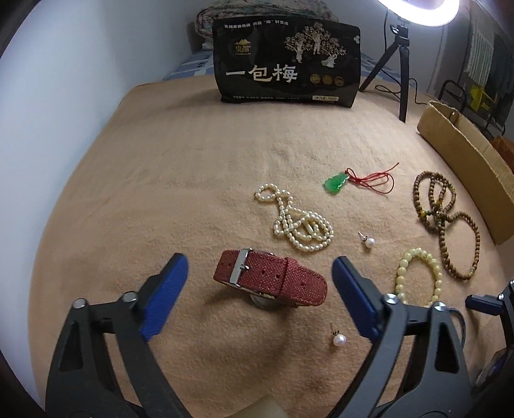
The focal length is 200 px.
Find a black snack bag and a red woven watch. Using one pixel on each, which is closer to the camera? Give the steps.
Black snack bag: pixel (286, 61), depth ≈ 24.7 cm
Red woven watch: pixel (273, 276), depth ≈ 8.5 cm
Compare the depths: 8.5 < 24.7
Closer: red woven watch
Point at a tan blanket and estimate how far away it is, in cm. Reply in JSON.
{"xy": [160, 193], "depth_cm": 18.3}
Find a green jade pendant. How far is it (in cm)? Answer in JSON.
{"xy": [335, 184], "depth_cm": 18.1}
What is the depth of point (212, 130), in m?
0.245
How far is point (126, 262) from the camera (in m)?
0.139
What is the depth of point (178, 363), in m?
0.095
